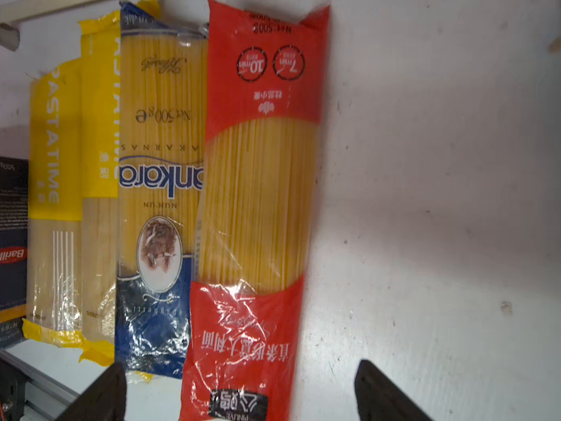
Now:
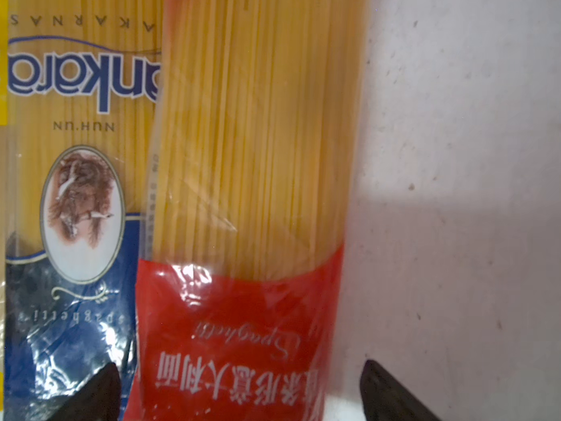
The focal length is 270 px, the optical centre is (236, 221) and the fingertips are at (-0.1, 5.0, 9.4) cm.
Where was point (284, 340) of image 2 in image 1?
[269, 326]
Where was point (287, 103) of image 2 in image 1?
[269, 199]
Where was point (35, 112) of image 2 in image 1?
[133, 196]
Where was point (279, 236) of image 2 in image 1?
[265, 270]
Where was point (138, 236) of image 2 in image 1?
[190, 266]
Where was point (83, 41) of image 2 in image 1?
[159, 158]
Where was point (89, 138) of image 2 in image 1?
[163, 212]
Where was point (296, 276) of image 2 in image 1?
[276, 291]
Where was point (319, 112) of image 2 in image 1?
[286, 205]
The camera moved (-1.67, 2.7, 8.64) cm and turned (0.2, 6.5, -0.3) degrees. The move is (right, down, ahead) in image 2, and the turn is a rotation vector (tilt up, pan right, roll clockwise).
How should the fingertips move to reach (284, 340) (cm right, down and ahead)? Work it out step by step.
Same point in image 1: (269, 326)
Lens distortion: small
With the camera's turn undone = (269, 326) rotated by (-0.2, -6.5, 0.3) degrees = (238, 326)
Parallax in x = 238 - 284 = -46 px
Pixels from centre = 238 - 236 = 2 px
Depth = (focal length × move right - pixels from centre × move ahead) / parallax = (270 × (-1.67) - 2 × 8.64) / (-46) = (-450.9 - 17.28) / (-46) = -468.18 / (-46) = 10.2 cm
Right of the camera ≈ 1.8 cm
Down from the camera ≈ 4.2 cm
Offset = (right, down, depth) - fingertips = (1.8, 4.2, 10.2) - (-0.1, 5.0, 9.4) = (1.9, -0.8, 0.8) cm
If I closed now, would that point be between the fingertips? maybe
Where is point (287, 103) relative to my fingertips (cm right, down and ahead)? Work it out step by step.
Same point in image 1: (269, 199)
Lens distortion: small
With the camera's turn undone = (269, 199) rotated by (-0.2, -6.5, 0.3) degrees = (238, 200)
Parallax in y = 200 - 103 = 97 px
Pixels from centre = 200 - 221 = -21 px
Depth = (focal length × move down - pixels from centre × move ahead) / parallax = (270 × 2.7 - (-21) × 8.64) / 97 = (729 - (-181.44)) / 97 = 910.44 / 97 = 9.4 cm
Right of the camera ≈ 1.8 cm
Down from the camera ≈ -3.9 cm
Offset = (right, down, depth) - fingertips = (1.8, -3.9, 9.4) - (-0.1, 5.0, 9.4) = (1.9, -8.9, 0.0) cm
If I closed now, would that point be between the fingertips? no
